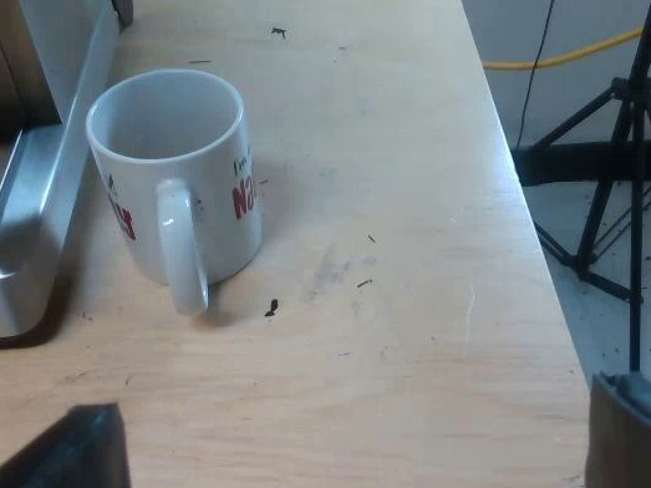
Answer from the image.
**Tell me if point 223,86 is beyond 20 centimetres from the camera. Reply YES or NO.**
YES

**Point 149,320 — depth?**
approx. 43.0 centimetres

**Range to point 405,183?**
approx. 50.4 centimetres

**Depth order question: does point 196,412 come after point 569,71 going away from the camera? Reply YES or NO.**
NO

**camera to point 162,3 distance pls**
approx. 68.0 centimetres

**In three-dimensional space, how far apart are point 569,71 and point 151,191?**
approx. 110.6 centimetres

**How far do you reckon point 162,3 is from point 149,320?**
approx. 35.8 centimetres

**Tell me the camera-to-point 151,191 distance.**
approx. 39.0 centimetres

